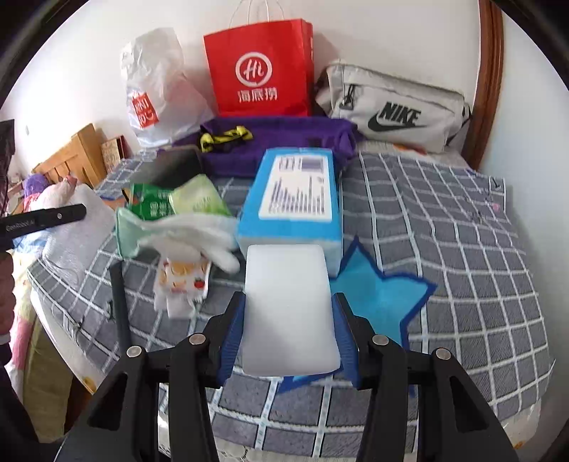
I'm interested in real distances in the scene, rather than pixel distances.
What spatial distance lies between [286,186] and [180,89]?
1.411ft

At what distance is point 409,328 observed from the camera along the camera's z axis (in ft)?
0.531

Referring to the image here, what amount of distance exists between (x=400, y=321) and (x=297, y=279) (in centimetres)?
11.7

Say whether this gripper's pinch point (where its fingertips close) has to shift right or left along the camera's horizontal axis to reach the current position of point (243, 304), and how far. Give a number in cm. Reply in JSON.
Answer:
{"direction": "left", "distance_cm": 2.4}

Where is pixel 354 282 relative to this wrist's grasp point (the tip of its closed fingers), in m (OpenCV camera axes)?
(0.062, 0.003, 0.073)

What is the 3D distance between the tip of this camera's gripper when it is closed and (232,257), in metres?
0.091

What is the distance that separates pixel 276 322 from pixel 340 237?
0.313 ft

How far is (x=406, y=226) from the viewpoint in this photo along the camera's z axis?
0.235 m

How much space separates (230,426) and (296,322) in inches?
4.53

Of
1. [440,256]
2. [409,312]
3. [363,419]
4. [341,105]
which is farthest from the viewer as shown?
[341,105]

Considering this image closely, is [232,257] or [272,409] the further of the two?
[232,257]

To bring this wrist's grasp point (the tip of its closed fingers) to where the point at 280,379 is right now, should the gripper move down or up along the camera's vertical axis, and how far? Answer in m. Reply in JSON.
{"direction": "down", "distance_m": 0.072}

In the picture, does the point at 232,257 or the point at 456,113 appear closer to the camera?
the point at 232,257

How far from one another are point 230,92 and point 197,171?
260mm

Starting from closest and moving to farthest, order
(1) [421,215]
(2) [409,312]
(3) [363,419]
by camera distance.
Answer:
(3) [363,419]
(2) [409,312]
(1) [421,215]

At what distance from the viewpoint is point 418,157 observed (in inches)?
14.77

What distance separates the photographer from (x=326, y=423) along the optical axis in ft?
0.395

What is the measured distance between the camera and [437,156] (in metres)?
0.389

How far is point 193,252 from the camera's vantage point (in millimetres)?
196

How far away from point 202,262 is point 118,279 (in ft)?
0.437

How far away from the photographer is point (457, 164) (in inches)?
14.62

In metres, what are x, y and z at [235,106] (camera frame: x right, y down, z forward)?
(-0.130, -0.329, 0.448)

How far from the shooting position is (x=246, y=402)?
13.6cm

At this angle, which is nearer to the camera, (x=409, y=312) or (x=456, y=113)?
(x=409, y=312)

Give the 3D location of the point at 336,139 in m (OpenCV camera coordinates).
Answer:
(0.092, -0.199, 0.385)

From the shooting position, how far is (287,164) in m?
0.243

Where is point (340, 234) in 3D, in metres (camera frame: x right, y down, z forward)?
(0.042, -0.007, 0.177)
